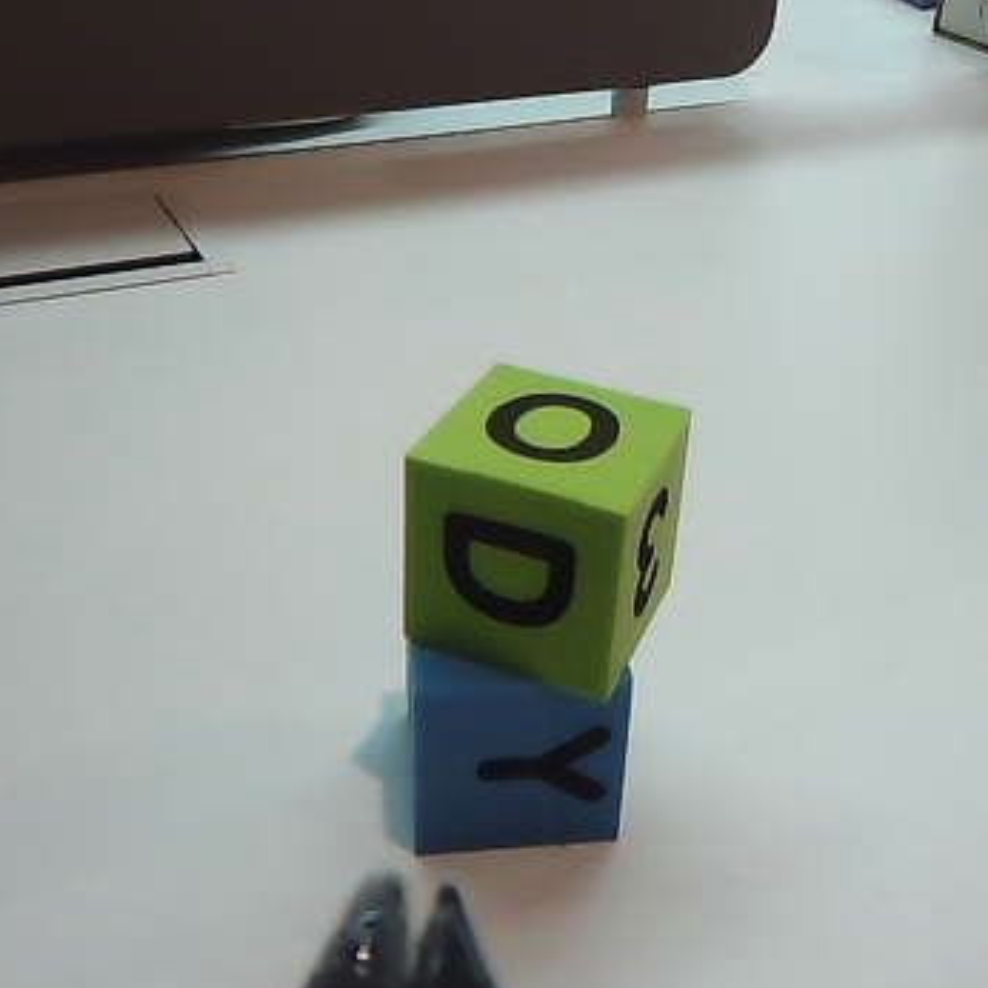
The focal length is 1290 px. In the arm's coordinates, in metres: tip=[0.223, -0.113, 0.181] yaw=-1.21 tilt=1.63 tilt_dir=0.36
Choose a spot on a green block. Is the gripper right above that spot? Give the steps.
Green block: at (549, 481)
Spot straight below the gripper: below the picture
Gap right in the picture ≈ 0.009 m
Gap up in the picture ≈ 0.170 m
Picture right, in the arm's axes = (cos(yaw), sin(yaw)) = (cos(-1.21), sin(-1.21)) = (0.353, -0.936)
Picture up, in the arm's axes = (-sin(yaw), cos(yaw)) = (0.936, 0.353)
Move = gap right × picture right + gap up × picture up = 0.009 × (0.353, -0.936) + 0.170 × (0.936, 0.353) = (0.162, 0.052) m
Target = tip + move = (0.223, -0.113) + (0.162, 0.052) = (0.385, -0.061) m
Length of the move = √(0.162² + 0.052²) = 0.170 m
Lined up (within 0.02 m)? 0.170 ≥ 0.02, so no
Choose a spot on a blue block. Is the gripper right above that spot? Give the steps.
Blue block: at (523, 760)
Spot straight below the gripper: below the picture
Gap right in the picture ≈ 0.005 m
Gap up in the picture ≈ 0.167 m
Picture right, in the arm's axes = (cos(yaw), sin(yaw)) = (cos(-1.21), sin(-1.21)) = (0.353, -0.936)
Picture up, in the arm's axes = (-sin(yaw), cos(yaw)) = (0.936, 0.353)
Move = gap right × picture right + gap up × picture up = 0.005 × (0.353, -0.936) + 0.167 × (0.936, 0.353) = (0.158, 0.054) m
Target = tip + move = (0.223, -0.113) + (0.158, 0.054) = (0.381, -0.059) m
Length of the move = √(0.158² + 0.054²) = 0.167 m
Lined up (within 0.02 m)? 0.167 ≥ 0.02, so no
